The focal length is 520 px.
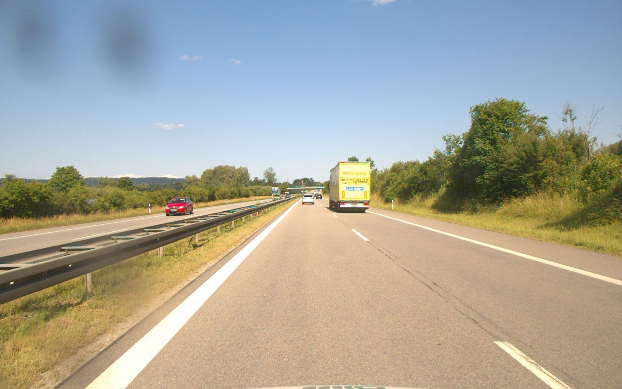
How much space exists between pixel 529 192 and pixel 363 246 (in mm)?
18961

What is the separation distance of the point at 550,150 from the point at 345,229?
13.9 metres

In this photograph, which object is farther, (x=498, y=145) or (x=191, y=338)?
(x=498, y=145)

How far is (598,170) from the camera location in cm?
2398

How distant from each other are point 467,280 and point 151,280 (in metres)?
5.51

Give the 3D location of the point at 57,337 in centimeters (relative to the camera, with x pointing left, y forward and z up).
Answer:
(264, 534, -143)

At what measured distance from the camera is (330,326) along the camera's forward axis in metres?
6.01

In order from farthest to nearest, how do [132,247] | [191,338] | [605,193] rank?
[605,193] > [132,247] > [191,338]

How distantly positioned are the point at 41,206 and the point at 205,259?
147 ft

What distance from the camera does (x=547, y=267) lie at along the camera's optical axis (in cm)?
1103

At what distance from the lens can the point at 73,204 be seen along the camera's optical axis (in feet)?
184

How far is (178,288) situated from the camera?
8349 millimetres

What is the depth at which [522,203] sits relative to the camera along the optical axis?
29375 mm

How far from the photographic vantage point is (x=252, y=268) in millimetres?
10664

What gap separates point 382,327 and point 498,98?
110 ft

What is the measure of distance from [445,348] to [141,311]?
3.83m

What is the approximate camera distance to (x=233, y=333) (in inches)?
224

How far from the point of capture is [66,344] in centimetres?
517

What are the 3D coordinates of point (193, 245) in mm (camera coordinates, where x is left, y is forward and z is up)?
(3385, 14401, -1412)

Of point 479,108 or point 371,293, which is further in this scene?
point 479,108

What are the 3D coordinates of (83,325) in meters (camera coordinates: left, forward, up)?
(2.61, 5.86, -1.44)

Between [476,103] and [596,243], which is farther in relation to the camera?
[476,103]

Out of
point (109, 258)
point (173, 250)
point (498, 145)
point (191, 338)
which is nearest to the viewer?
point (191, 338)
